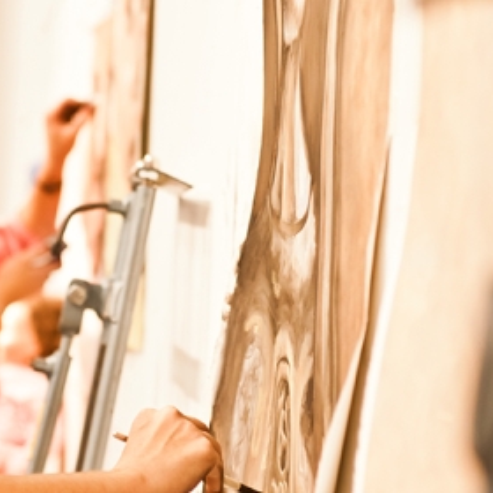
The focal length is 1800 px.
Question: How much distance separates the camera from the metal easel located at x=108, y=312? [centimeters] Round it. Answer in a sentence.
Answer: The metal easel located at x=108, y=312 is at a depth of 255 cm.

